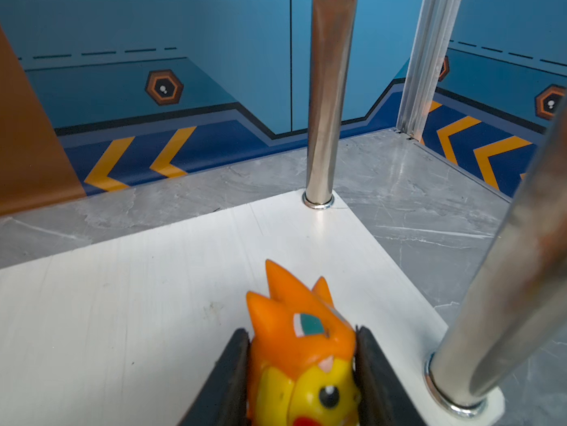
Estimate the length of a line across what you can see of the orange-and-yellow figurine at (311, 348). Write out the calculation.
True size ≈ 3.0 cm
Edges: (250, 349), (355, 348)
Size in pixels = √((355 - 250)² + (349 - 348)²) = 105 px
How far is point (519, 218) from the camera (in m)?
0.097
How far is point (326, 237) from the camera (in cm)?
22.3
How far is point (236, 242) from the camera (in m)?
0.217
